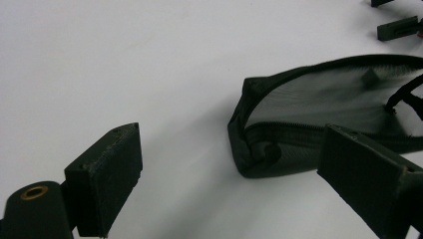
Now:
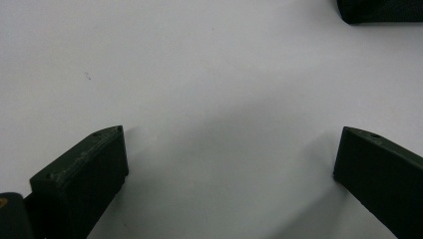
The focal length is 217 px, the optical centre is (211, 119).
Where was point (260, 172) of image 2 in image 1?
out of view
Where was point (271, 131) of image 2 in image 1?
out of view
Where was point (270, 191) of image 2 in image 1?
out of view
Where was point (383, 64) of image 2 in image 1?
[266, 211]
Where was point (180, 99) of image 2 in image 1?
out of view
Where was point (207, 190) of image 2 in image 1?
out of view
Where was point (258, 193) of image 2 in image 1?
out of view
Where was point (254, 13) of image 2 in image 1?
[171, 172]
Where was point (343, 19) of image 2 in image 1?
[239, 169]
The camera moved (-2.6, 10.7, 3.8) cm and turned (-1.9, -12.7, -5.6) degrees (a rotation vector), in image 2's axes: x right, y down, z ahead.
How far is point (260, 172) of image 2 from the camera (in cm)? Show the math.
Same point in image 1: out of view, so can't triangulate
Estimated depth: about 10.0 cm
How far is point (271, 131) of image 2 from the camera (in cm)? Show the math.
Same point in image 1: out of view, so can't triangulate
Estimated depth: about 10.8 cm
